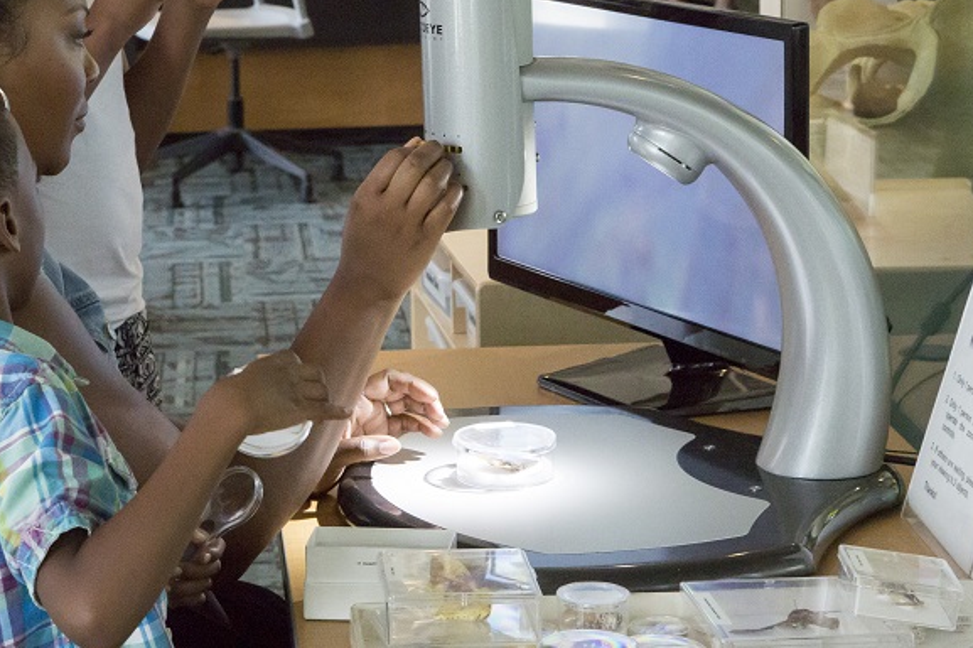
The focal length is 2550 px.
Prompt: Tell me the distance from the camera to the white petri dish seen at (x=503, y=454). I need it in meters.
Response: Looking through the camera, the white petri dish seen at (x=503, y=454) is about 2.30 m away.

Prompt: How long is the white petri dish seen at (x=503, y=454) in reality in meters?
Response: The true length of the white petri dish seen at (x=503, y=454), not its pixel size, is 0.09 m.

Prompt: If you measured straight from the monitor stand seen at (x=663, y=382) to the cardboard box seen at (x=354, y=566) with a ruler, what would you get in meters?
Response: The cardboard box seen at (x=354, y=566) lies at a distance from the monitor stand seen at (x=663, y=382) of about 0.58 m.

Prompt: Check which of the computer monitor and the small clear container seen at (x=901, y=586) is farther from the camera.
Response: Comparing how far the computer monitor and the small clear container seen at (x=901, y=586) are from the camera, the farther is the computer monitor.

